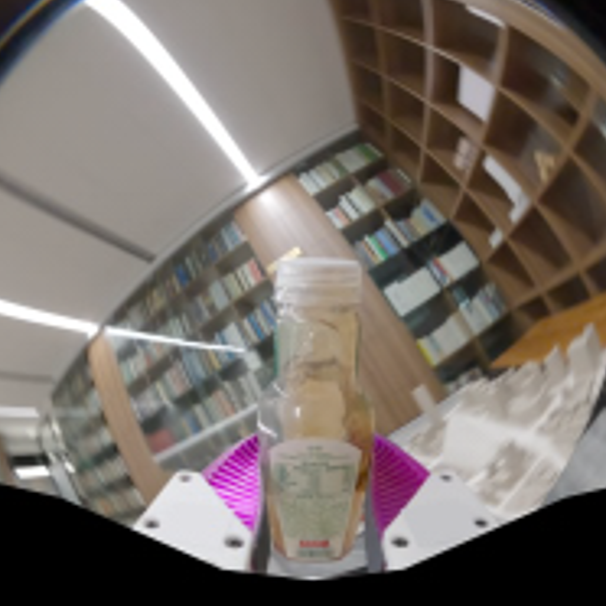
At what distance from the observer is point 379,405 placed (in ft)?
7.060

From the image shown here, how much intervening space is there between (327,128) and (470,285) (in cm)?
225.8

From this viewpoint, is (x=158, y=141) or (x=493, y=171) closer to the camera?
(x=493, y=171)

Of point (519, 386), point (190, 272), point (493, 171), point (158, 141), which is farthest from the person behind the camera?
point (190, 272)

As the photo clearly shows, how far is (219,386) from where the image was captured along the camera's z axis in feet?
8.411

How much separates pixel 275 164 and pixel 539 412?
3104 mm

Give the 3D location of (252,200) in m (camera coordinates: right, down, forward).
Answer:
(-0.544, -1.105, 2.892)

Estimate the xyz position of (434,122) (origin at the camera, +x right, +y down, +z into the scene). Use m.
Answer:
(0.963, -1.381, 1.636)

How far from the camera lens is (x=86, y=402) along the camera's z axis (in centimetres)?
302.7

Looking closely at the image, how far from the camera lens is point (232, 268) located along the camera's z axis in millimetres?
2862

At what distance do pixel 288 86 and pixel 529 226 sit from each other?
2.386 m

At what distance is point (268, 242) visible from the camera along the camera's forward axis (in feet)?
8.907

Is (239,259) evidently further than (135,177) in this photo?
Yes

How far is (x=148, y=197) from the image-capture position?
2.313 meters

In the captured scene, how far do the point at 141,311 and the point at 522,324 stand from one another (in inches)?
157.23

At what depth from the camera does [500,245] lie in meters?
1.799

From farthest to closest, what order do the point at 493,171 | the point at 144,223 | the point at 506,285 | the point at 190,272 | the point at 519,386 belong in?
the point at 190,272 > the point at 144,223 > the point at 506,285 > the point at 493,171 > the point at 519,386

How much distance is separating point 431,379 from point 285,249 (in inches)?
68.63

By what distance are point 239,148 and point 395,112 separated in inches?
59.58

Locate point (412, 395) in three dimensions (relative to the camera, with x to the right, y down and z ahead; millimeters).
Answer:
(880, 741, 2095)

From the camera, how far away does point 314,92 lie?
2.220 m

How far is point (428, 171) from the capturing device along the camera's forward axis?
7.430 ft

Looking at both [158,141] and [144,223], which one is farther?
[144,223]
